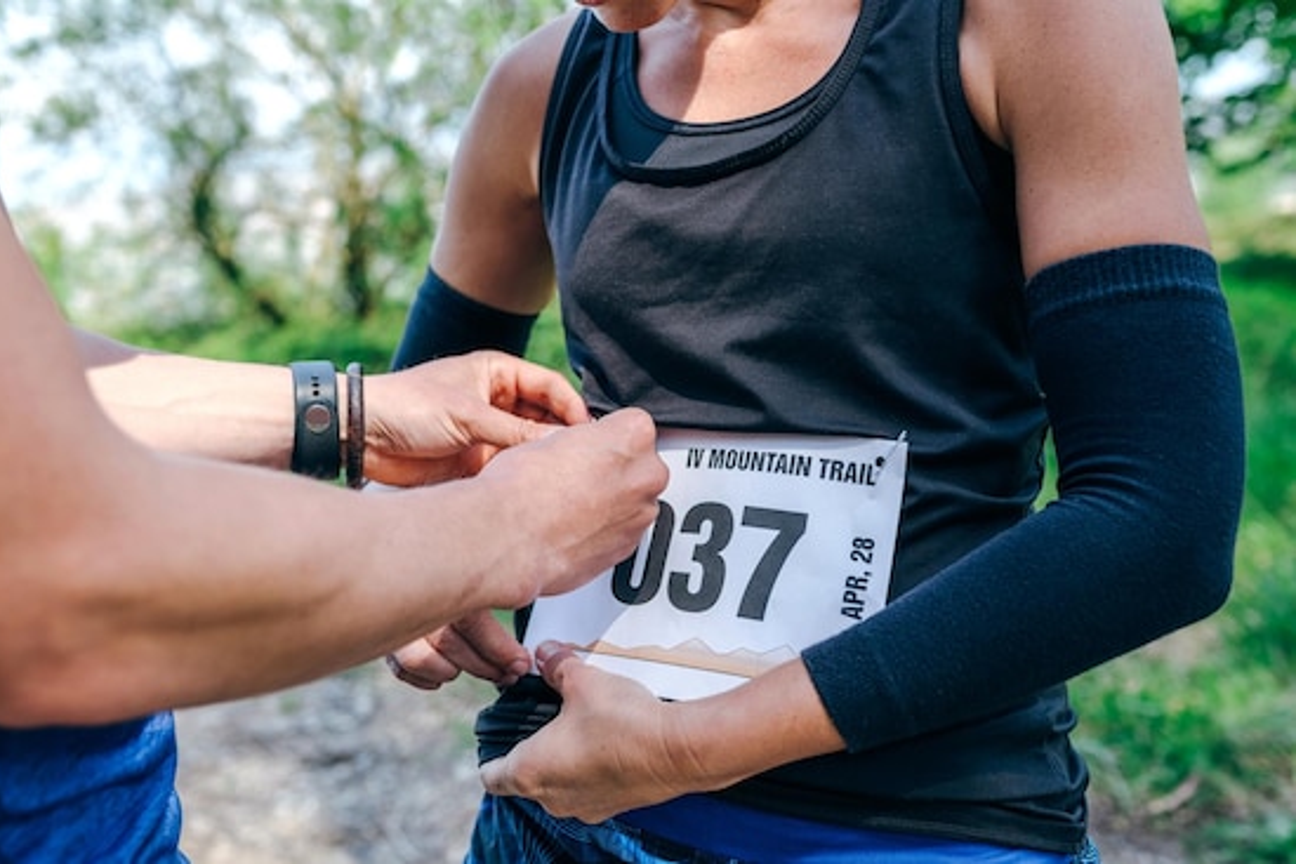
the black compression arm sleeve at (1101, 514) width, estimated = 9.4 centimetres
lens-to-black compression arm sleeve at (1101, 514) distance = 102.4 centimetres
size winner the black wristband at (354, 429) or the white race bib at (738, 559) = The white race bib
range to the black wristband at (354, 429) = 122.0 centimetres
